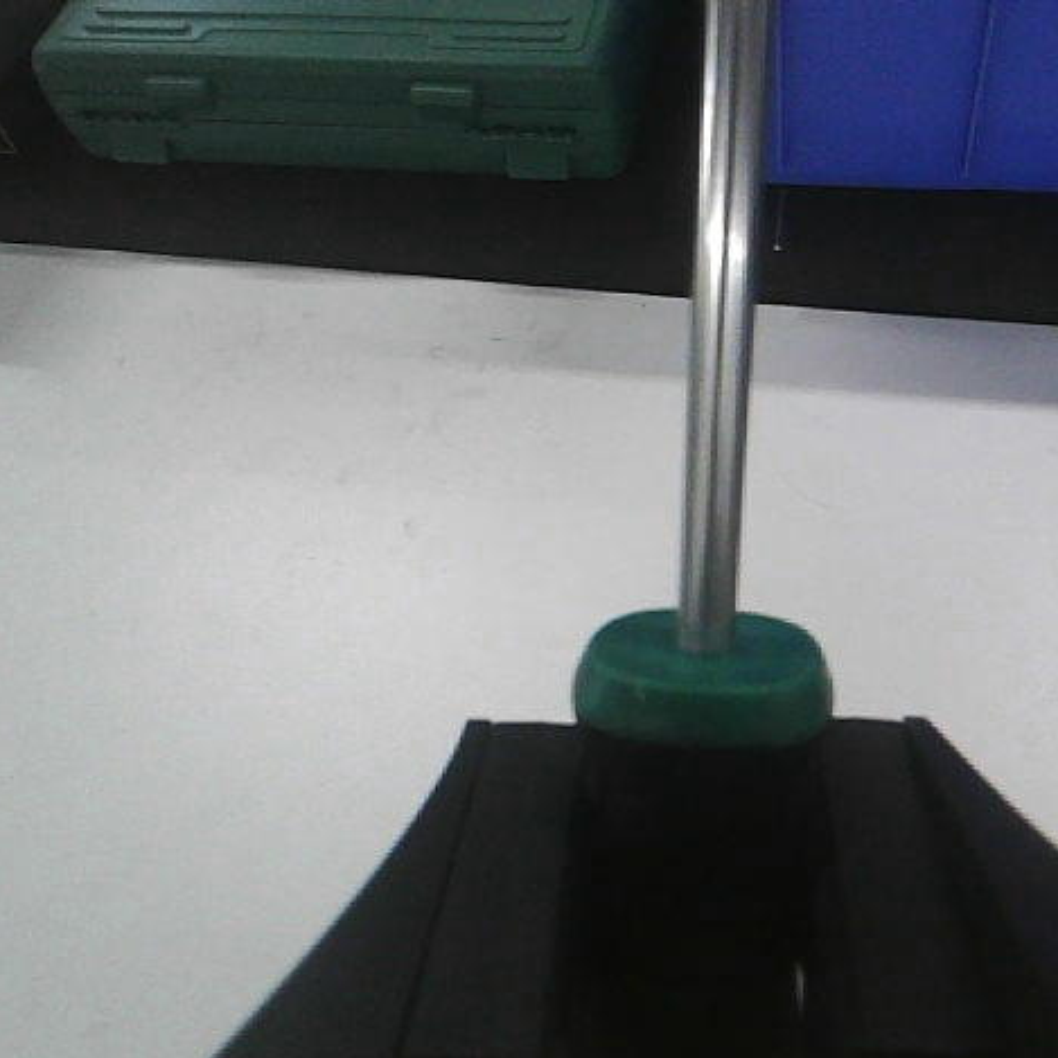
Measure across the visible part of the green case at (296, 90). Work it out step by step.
Physical size ≈ 34.4 cm
Edge pixels: (46, 90), (639, 90)
Apparent size = 639 - 46 = 593 px
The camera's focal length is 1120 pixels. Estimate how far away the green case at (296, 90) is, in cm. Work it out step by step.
Distance from the camera = focal length · physical size / apparent size = 1120 · 34.4 / 593 = 65.0 cm
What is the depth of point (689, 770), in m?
0.103
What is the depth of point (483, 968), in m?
0.079
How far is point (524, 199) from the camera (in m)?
0.664
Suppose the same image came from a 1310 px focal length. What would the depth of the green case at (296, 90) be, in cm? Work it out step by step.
Distance from the camera = focal length · physical size / apparent size = 1310 · 34.4 / 593 = 76.0 cm
